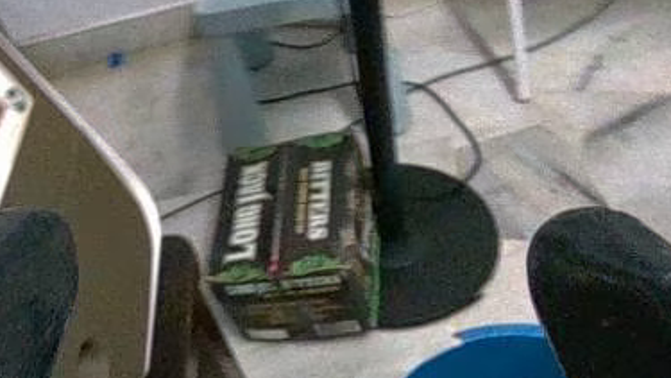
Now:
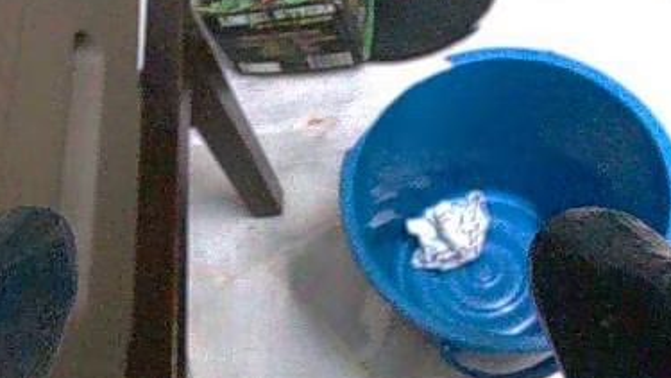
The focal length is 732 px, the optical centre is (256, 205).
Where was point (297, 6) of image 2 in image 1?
[304, 276]
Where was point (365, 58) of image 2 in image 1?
[372, 325]
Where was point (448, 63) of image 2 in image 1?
[459, 339]
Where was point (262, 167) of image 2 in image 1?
out of view
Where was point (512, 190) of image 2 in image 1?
out of view
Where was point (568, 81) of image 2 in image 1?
hidden
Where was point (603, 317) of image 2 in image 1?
on the gripper
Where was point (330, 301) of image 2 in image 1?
out of view
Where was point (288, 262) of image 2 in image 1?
out of view
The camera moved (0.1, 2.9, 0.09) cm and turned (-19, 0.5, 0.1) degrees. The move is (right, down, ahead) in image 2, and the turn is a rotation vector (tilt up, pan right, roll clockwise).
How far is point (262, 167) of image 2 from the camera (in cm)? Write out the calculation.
In image 1: out of view, so can't triangulate
Estimated depth ≈ 79.3 cm
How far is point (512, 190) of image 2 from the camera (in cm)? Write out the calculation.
In image 1: out of view, so can't triangulate
Estimated depth ≈ 80.6 cm
